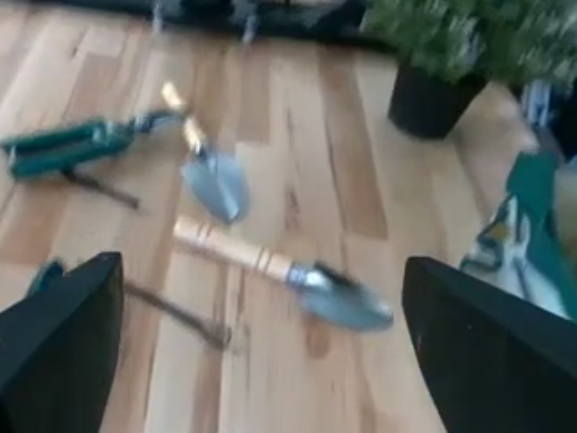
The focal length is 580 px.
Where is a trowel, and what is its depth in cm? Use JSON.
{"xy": [337, 299], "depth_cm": 43.0}
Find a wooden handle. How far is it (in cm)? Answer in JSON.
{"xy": [196, 234], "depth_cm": 45.0}
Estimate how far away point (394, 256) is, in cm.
47.5
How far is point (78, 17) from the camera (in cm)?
69.4
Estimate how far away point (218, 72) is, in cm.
64.2
